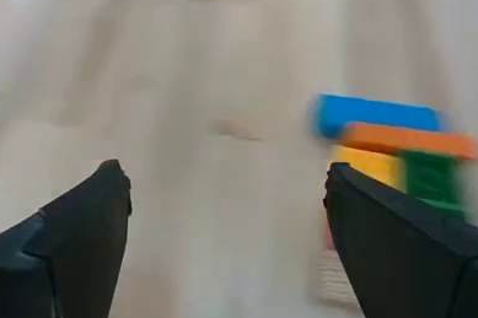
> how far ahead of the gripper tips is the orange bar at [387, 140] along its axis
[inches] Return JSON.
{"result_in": 4.6}
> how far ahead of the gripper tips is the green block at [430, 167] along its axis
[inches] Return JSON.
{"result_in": 4.1}
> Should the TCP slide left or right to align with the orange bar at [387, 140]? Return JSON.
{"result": "right"}
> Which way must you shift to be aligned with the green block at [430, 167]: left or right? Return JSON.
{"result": "right"}
